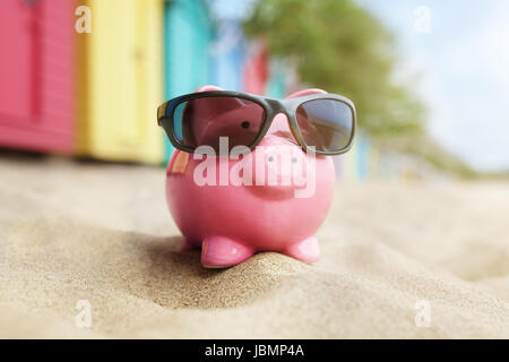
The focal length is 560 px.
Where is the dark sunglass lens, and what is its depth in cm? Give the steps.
Pixel: (217, 122)
Opposite edges: (173, 123), (262, 120)
Apparent size = √((262 - 173)² + (123 - 120)²) = 89 px
Physical size ≈ 6.1 cm
Depth = focal length × physical size / apparent size = 560 × 6.1 / 89 = 38.4 cm
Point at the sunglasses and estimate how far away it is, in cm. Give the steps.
Pixel: (257, 120)
Opposite edges: (157, 118), (354, 122)
Apparent size = √((354 - 157)² + (122 - 118)²) = 197 px
Physical size ≈ 13.6 cm
Depth = focal length × physical size / apparent size = 560 × 13.6 / 197 = 38.7 cm
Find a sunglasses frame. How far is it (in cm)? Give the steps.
Pixel: (266, 122)
Opposite edges: (157, 113), (354, 118)
Apparent size = √((354 - 157)² + (118 - 113)²) = 197 px
Physical size ≈ 13.5 cm
Depth = focal length × physical size / apparent size = 560 × 13.5 / 197 = 38.4 cm
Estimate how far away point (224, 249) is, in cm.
38.4
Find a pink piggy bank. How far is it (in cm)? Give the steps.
Pixel: (252, 199)
Opposite edges: (171, 210), (334, 186)
Apparent size = √((334 - 171)² + (210 - 186)²) = 165 px
Physical size ≈ 11.3 cm
Depth = focal length × physical size / apparent size = 560 × 11.3 / 165 = 38.4 cm
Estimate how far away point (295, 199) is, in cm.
38.3
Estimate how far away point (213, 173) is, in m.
0.378
